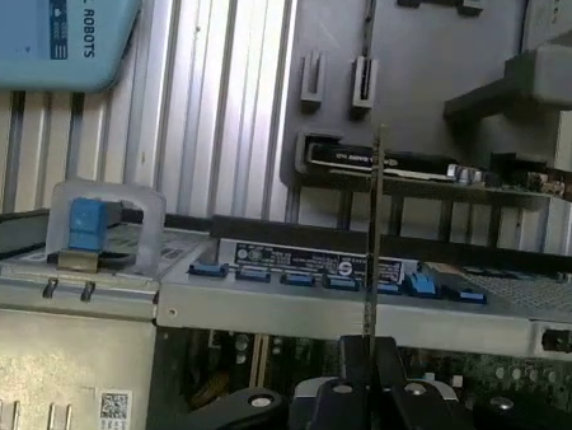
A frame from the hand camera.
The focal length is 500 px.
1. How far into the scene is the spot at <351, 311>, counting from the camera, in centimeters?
20.6 centimeters
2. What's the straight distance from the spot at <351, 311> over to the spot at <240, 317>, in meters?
0.045 meters
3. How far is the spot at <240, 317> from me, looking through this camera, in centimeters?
20.6 centimeters
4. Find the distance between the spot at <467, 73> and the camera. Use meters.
0.363 meters
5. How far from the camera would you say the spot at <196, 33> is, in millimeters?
365 millimeters
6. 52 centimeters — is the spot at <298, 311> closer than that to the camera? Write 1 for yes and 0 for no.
1
